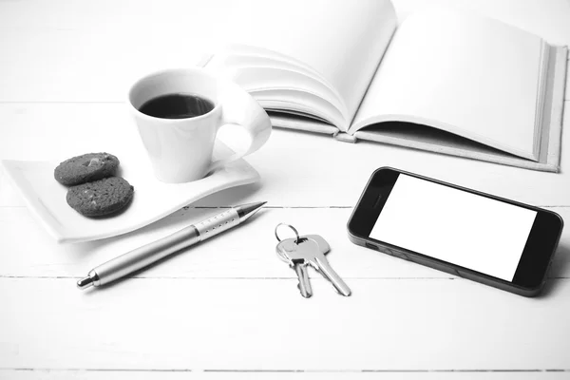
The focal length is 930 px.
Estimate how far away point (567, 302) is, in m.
0.56
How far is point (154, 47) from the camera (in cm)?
81.1
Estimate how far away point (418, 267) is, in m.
0.58
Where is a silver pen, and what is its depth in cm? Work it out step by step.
Location: (168, 246)
Edge pixels: (77, 286), (265, 202)
Size in pixels = sqrt((265 - 77)**2 + (286 - 202)**2) = 206 px
Real size ~ 12.9 cm
Distance = focal length * real size / size in pixels = 930 * 12.9 / 206 = 58.2 cm
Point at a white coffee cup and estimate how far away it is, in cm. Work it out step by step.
Location: (195, 132)
Edge pixels: (138, 124), (269, 121)
Size in pixels = sqrt((269 - 138)**2 + (124 - 121)**2) = 131 px
Real size ~ 8.5 cm
Distance = focal length * real size / size in pixels = 930 * 8.5 / 131 = 60.3 cm
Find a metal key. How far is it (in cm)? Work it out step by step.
Location: (320, 260)
Edge pixels: (303, 237), (347, 295)
Size in pixels = sqrt((347 - 303)**2 + (295 - 237)**2) = 73 px
Real size ~ 4.6 cm
Distance = focal length * real size / size in pixels = 930 * 4.6 / 73 = 58.6 cm
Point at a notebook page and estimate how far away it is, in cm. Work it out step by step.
Location: (461, 80)
Edge pixels: (379, 68), (539, 91)
Size in pixels = sqrt((539 - 379)**2 + (91 - 68)**2) = 162 px
Real size ~ 12.0 cm
Distance = focal length * real size / size in pixels = 930 * 12.0 / 162 = 68.9 cm
